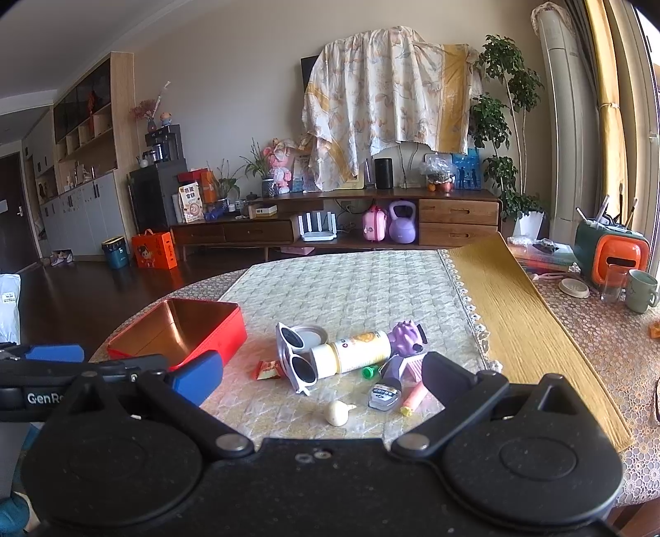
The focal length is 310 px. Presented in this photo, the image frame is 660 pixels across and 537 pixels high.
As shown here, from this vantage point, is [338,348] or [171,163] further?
[171,163]

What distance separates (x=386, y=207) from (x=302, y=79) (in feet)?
3.71

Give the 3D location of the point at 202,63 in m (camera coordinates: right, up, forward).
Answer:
(-1.050, 1.891, 2.005)

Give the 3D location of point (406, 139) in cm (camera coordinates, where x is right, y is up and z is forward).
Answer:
(53.1, 92.2, 178.9)

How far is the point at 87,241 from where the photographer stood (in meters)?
2.92

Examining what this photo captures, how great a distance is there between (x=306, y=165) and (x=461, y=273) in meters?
1.76

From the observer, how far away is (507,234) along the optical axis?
1.61 meters

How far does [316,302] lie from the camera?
612 millimetres

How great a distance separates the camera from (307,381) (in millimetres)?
382

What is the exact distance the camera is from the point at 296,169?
7.180 ft

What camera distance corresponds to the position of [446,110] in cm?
163.0

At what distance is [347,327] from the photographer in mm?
520

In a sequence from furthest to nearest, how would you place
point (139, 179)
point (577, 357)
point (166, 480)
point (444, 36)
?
point (139, 179) → point (444, 36) → point (577, 357) → point (166, 480)

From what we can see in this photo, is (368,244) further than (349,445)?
Yes

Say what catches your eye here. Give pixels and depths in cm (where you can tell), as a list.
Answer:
- yellow runner [507, 314]: 48.9 cm
- purple toy [406, 337]: 41.0 cm
- green cap [369, 372]: 39.1 cm
- small grey counter-like gadget [386, 393]: 34.7 cm
- round tin lid [309, 336]: 46.9 cm
- green mug [642, 291]

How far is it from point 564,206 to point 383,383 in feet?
5.92

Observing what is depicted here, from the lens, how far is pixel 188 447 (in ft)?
0.17

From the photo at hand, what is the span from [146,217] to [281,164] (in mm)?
1373
